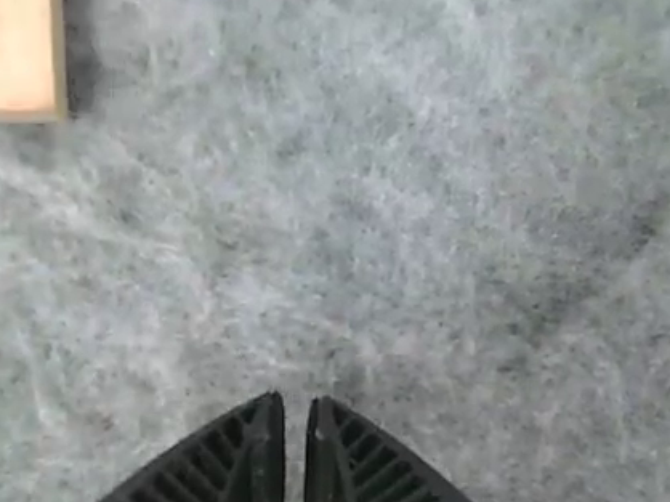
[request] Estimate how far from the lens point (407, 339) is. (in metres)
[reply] 0.131 metres
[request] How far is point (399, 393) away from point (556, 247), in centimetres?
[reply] 4.0 centimetres
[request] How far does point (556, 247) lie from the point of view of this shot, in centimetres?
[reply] 13.6 centimetres
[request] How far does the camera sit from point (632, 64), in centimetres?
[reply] 13.9 centimetres
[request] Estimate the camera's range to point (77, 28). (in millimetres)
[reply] 128 millimetres
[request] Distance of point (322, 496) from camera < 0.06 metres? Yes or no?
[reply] no
